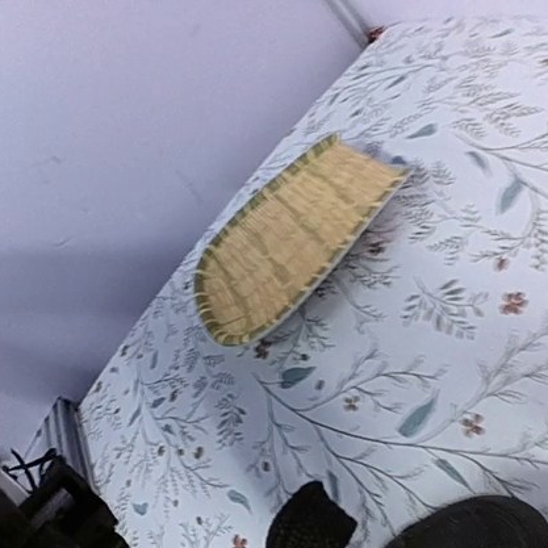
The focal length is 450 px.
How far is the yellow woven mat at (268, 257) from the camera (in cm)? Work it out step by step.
Real size ≈ 20.8 cm
Edges: (205, 326), (366, 154)
Size in the image = sqrt((366 - 205)^2 + (326 - 154)^2) = 236 px
Depth = focal length * real size / size in the image = 450 * 20.8 / 236 = 39.7 cm
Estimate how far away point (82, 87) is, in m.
0.458
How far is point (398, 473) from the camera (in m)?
0.249
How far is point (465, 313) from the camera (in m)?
0.273
